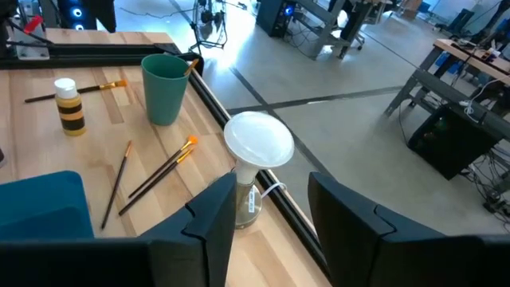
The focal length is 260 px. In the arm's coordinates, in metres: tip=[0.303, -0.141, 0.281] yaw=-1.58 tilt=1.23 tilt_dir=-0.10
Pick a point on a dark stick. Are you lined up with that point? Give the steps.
Dark stick: pixel (128, 150)
Spot straight below the gripper: below the image
Offset right in the image ≈ -0.170 m
Offset up in the image ≈ 0.267 m
Image right, in the arm's axes = (cos(yaw), sin(yaw)) = (cos(-1.58), sin(-1.58)) = (-0.009, -1.000)
Image up, in the arm's axes = (-sin(yaw), cos(yaw)) = (1.000, -0.009)
Move = offset right × image right + offset up × image up = -0.170 × (-0.009, -1.000) + 0.267 × (1.000, -0.009) = (0.269, 0.168) m
Goal = tip + move = (0.303, -0.141) + (0.269, 0.168) = (0.572, 0.027) m
Length of the move = √(0.269² + 0.168²) = 0.317 m
Lined up (within 0.02 m)? 0.317 ≥ 0.02, so no
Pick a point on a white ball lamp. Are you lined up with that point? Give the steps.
White ball lamp: pixel (259, 140)
Spot straight below the gripper: below the image
Offset right in the image ≈ 0.027 m
Offset up in the image ≈ 0.174 m
Image right, in the arm's axes = (cos(yaw), sin(yaw)) = (cos(-1.58), sin(-1.58)) = (-0.009, -1.000)
Image up, in the arm's axes = (-sin(yaw), cos(yaw)) = (1.000, -0.009)
Move = offset right × image right + offset up × image up = 0.027 × (-0.009, -1.000) + 0.174 × (1.000, -0.009) = (0.174, -0.029) m
Goal = tip + move = (0.303, -0.141) + (0.174, -0.029) = (0.477, -0.170) m
Length of the move = √(0.174² + (-0.029)²) = 0.176 m
Lined up (within 0.02 m)? 0.176 ≥ 0.02, so no
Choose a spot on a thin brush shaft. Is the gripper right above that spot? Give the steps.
Thin brush shaft: pixel (172, 166)
Spot straight below the gripper: below the image
Offset right in the image ≈ -0.089 m
Offset up in the image ≈ 0.250 m
Image right, in the arm's axes = (cos(yaw), sin(yaw)) = (cos(-1.58), sin(-1.58)) = (-0.009, -1.000)
Image up, in the arm's axes = (-sin(yaw), cos(yaw)) = (1.000, -0.009)
Move = offset right × image right + offset up × image up = -0.089 × (-0.009, -1.000) + 0.250 × (1.000, -0.009) = (0.251, 0.087) m
Goal = tip + move = (0.303, -0.141) + (0.251, 0.087) = (0.554, -0.054) m
Length of the move = √(0.251² + 0.087²) = 0.266 m
Lined up (within 0.02 m)? 0.266 ≥ 0.02, so no
